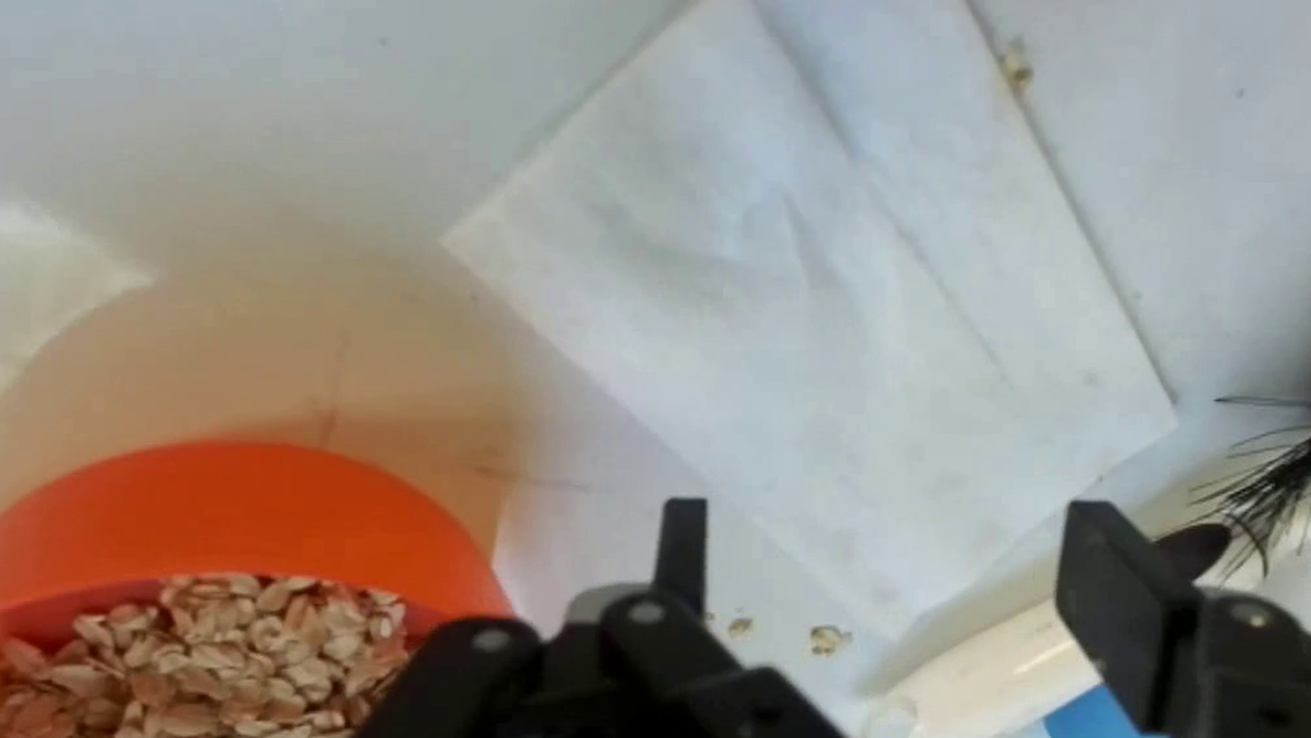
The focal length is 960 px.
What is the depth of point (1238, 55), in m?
0.195
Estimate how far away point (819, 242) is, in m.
0.188
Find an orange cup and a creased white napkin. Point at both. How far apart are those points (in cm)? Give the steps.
Orange cup: pixel (192, 507), depth ≈ 15.0 cm
Creased white napkin: pixel (784, 239), depth ≈ 18.5 cm
Gap across the image ≈ 10.7 cm
Depth gap = 18.5 - 15.0 = 3.5 cm
Straight-line distance = sqrt(gap across the image^2 + depth gap^2) = sqrt(10.7^2 + 3.5^2) = 11.3 cm
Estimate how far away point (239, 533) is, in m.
0.145
